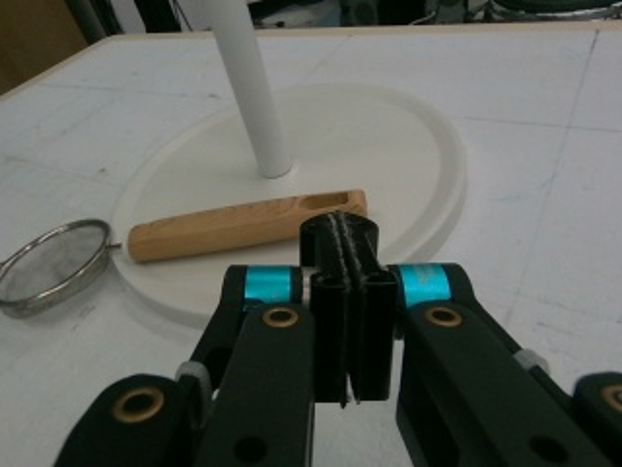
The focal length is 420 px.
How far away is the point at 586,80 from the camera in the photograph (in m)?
0.268

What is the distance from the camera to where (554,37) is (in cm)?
31.6

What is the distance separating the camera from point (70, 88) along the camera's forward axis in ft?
1.581

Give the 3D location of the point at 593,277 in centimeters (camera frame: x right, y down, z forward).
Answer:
(11.0, 1.7, 16.9)

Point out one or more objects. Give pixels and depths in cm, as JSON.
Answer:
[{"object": "handle", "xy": [243, 226], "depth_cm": 19.2}]

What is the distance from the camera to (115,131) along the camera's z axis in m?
0.365

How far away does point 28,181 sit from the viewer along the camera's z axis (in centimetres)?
33.2

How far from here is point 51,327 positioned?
0.208 metres

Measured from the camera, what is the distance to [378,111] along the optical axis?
26.8cm

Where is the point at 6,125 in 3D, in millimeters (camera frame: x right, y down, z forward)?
(-331, -117, 439)

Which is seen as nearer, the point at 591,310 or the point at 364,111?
the point at 591,310

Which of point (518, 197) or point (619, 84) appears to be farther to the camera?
point (619, 84)

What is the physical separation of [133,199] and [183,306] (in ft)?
0.344

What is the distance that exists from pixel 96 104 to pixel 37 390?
334 millimetres

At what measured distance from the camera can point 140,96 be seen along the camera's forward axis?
1.354 ft

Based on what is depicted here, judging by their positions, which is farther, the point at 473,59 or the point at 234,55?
the point at 473,59

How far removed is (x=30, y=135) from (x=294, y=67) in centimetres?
27.1

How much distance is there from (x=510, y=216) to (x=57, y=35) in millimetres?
2197
